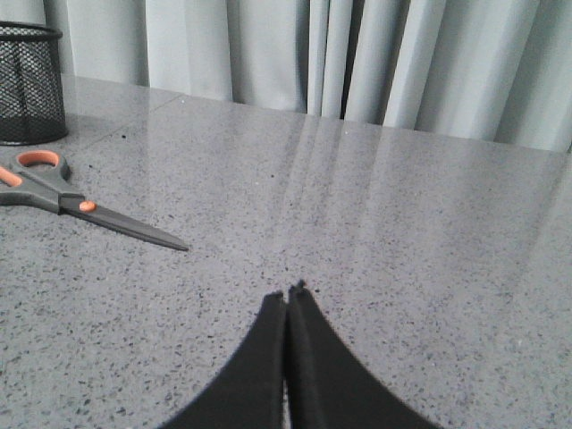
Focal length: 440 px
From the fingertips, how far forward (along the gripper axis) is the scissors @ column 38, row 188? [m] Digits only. 0.203
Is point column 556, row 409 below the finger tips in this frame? yes
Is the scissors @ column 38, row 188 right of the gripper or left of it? left
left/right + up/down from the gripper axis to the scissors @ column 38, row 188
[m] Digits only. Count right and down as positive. -0.176, 0.028
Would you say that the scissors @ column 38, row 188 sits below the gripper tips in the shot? no
